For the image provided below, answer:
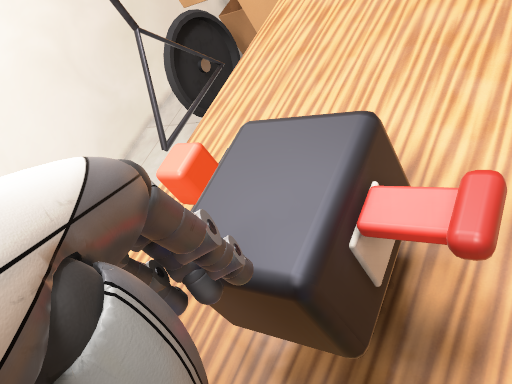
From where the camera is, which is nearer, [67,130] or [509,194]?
[509,194]

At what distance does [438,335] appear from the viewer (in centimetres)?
33.2

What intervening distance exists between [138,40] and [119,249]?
147.8 centimetres

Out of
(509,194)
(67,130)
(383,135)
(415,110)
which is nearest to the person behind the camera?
(383,135)

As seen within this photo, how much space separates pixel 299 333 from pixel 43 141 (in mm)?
2138

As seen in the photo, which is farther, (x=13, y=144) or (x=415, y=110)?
(x=13, y=144)

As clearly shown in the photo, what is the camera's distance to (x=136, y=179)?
126 mm

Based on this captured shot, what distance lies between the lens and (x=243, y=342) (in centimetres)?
41.4

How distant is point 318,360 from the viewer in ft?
1.201

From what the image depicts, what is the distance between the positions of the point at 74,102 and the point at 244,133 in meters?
2.136

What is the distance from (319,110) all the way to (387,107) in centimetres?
9.3

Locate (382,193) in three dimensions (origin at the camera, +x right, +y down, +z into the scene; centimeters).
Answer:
(7.4, 0.1, 26.6)

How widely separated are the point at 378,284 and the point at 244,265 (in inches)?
4.65

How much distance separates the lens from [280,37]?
30.07 inches

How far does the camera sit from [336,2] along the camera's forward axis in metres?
0.742

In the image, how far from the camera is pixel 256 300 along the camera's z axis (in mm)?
270

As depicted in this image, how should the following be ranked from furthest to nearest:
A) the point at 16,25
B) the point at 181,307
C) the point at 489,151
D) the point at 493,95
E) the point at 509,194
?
the point at 16,25
the point at 493,95
the point at 489,151
the point at 509,194
the point at 181,307

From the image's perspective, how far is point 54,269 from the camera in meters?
0.079

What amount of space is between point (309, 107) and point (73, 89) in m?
1.955

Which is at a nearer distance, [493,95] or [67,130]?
[493,95]

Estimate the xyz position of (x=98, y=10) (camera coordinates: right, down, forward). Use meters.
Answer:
(-0.807, -0.930, 2.337)

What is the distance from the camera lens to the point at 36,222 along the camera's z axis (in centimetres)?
8.1

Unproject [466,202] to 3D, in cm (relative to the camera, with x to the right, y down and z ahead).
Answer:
(10.5, 0.5, 22.7)
